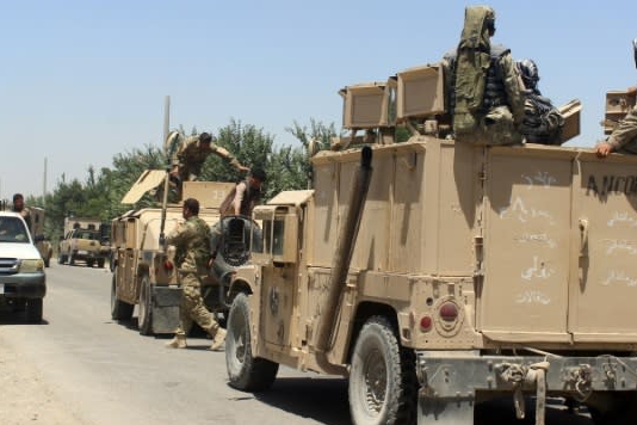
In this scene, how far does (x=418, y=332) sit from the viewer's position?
26.3 feet

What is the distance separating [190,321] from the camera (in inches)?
635

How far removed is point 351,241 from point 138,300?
33.0ft

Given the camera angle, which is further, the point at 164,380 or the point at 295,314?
the point at 164,380

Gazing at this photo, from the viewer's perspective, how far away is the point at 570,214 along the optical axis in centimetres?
855

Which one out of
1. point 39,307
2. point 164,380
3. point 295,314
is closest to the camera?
point 295,314

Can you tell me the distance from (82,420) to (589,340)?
4326 millimetres

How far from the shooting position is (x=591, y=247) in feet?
28.2

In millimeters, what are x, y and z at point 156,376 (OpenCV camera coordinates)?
(-1862, 1889, 12923)

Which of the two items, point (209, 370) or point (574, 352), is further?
point (209, 370)

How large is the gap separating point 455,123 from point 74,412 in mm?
4462

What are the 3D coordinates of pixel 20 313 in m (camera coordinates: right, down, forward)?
(-5.84, 1.98, 21.97)

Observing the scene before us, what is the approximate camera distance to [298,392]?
40.1 feet

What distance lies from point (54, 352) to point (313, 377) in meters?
3.81

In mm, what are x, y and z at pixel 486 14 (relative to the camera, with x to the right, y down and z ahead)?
(1232, -1452, 8282)

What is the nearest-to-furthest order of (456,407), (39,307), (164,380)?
1. (456,407)
2. (164,380)
3. (39,307)

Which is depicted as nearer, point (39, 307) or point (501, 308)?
point (501, 308)

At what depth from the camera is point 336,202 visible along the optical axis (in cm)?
987

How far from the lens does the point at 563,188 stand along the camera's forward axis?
28.0 ft

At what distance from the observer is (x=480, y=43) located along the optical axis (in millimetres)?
8227

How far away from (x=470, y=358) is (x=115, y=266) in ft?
46.0

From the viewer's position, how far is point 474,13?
8.27m

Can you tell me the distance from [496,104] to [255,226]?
420 cm
